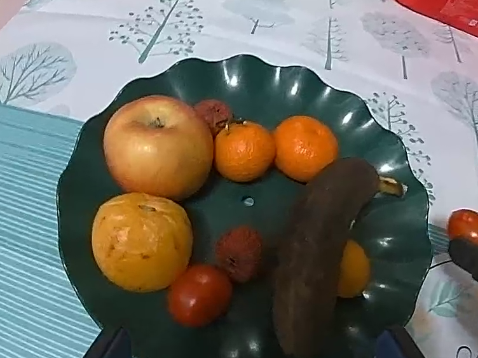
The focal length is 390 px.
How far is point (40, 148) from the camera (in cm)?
25.7
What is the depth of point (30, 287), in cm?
21.6
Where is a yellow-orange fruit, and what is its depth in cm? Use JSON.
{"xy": [141, 243], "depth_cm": 18.4}
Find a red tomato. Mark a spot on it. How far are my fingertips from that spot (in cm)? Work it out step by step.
Where the fingertips would meet: pixel (248, 332), depth ~ 13.1 cm
Red tomato: pixel (199, 296), depth ~ 20.1 cm
Forward = object depth - fingertip depth = 20.1 - 13.1 = 7.0 cm
Right of the fingertips ~ -2.6 cm
Down from the fingertips ~ -0.1 cm
Distance = sqrt(forward**2 + right**2 + down**2) = sqrt(7.0**2 + (-2.6)**2 + (-0.1)**2) = 7.5 cm
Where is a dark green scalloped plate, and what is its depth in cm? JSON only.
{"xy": [405, 181], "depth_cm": 26.5}
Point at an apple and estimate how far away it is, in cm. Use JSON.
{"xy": [158, 146], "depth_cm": 19.9}
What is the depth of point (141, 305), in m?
0.208
